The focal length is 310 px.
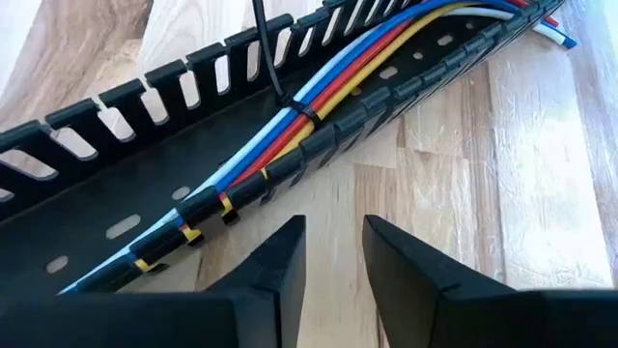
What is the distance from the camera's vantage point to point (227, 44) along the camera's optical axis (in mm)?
104

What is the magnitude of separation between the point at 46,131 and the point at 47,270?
2.15 inches

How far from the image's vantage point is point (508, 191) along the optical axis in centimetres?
17.3

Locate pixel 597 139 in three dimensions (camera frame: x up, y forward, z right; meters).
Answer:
(0.024, 0.199, 0.184)

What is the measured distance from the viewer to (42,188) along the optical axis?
0.106 meters

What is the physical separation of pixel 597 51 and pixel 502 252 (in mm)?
180

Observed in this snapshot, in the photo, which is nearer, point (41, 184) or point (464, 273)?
point (464, 273)

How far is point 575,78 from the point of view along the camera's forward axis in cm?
21.2

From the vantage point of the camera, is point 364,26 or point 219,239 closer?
point 219,239

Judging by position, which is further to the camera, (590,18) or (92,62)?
(590,18)

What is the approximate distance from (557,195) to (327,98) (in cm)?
15.1

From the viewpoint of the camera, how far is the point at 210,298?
1.39 inches

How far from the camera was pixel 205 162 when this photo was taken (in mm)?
132

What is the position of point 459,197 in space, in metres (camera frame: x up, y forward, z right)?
(-0.011, 0.166, 0.079)

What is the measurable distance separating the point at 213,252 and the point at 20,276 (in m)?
0.063

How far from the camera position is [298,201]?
0.482 feet

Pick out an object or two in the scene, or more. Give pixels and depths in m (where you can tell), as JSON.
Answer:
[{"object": "thin black ziptie", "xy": [308, 115], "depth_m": 0.126}, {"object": "cables", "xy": [289, 122]}]

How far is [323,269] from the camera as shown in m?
0.141
